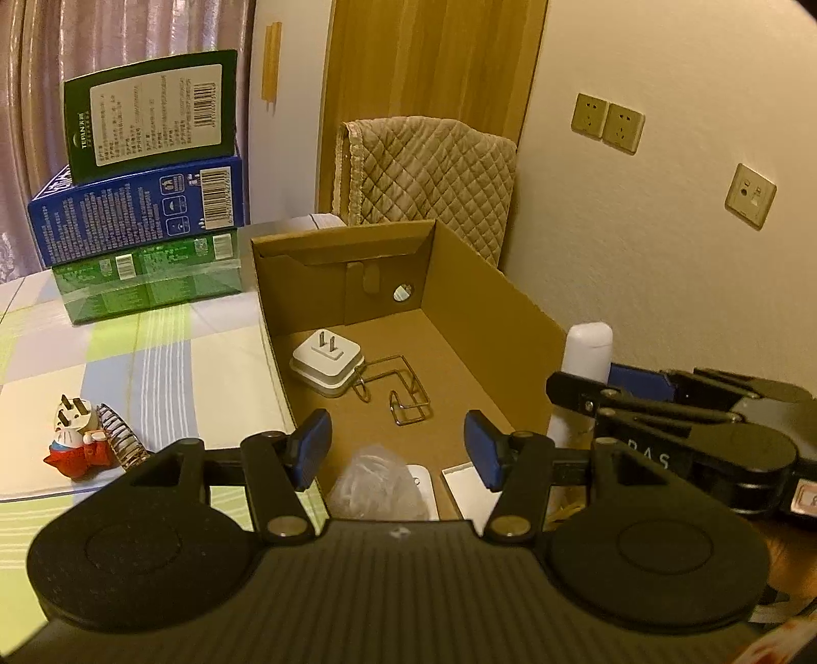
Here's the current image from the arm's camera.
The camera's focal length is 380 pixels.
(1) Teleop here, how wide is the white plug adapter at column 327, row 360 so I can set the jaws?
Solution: Roughly 7 cm.
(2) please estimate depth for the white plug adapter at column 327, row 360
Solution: Roughly 37 cm.
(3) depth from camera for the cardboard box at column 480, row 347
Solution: Roughly 40 cm.
